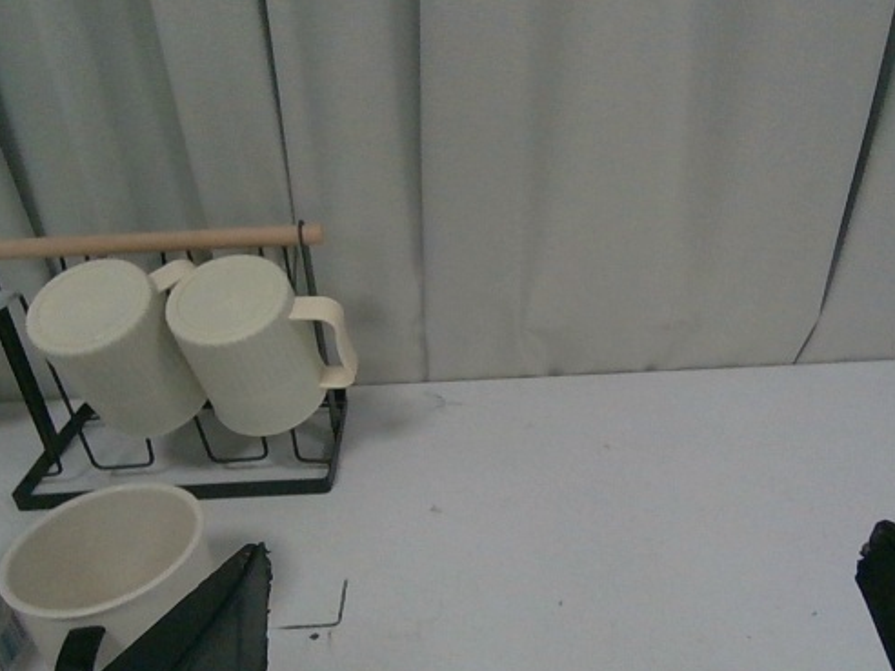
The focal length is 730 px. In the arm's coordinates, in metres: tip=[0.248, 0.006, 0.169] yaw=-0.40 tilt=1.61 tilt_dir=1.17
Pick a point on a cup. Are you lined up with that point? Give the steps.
Cup: pixel (119, 553)
Where the gripper would land, going straight down: below the image
Offset right in the image ≈ -0.217 m
Offset up in the image ≈ 0.235 m
Image right, in the arm's axes = (cos(yaw), sin(yaw)) = (cos(-0.40), sin(-0.40)) = (0.921, -0.389)
Image up, in the arm's axes = (-sin(yaw), cos(yaw)) = (0.389, 0.921)
Move = offset right × image right + offset up × image up = -0.217 × (0.921, -0.389) + 0.235 × (0.389, 0.921) = (-0.108, 0.301) m
Target = tip + move = (0.248, 0.006) + (-0.108, 0.301) = (0.140, 0.307) m
Length of the move = √((-0.108)² + 0.301²) = 0.320 m
Lined up (within 0.02 m)? 0.320 ≥ 0.02, so no
